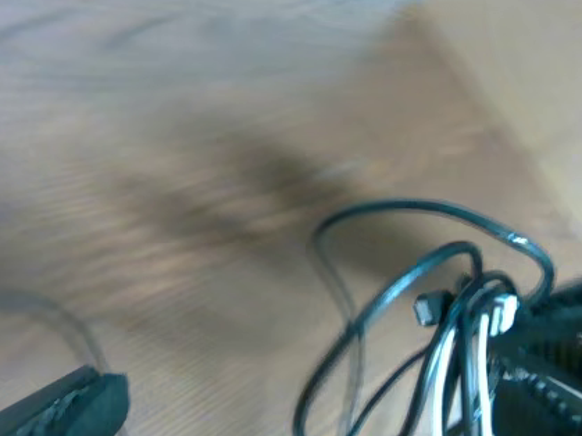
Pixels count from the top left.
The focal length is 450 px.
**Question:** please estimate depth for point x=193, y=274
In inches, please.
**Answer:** Maybe 14.9 in.

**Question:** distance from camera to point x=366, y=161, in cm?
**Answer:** Point x=366, y=161 sits about 57.3 cm away.

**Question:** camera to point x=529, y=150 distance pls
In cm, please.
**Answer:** The camera is 86.4 cm from point x=529, y=150.

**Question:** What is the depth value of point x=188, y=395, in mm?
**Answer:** The camera is 329 mm from point x=188, y=395.

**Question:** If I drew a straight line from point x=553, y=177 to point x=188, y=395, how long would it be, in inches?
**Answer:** roughly 31.8 in

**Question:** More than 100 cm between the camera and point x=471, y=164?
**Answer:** No

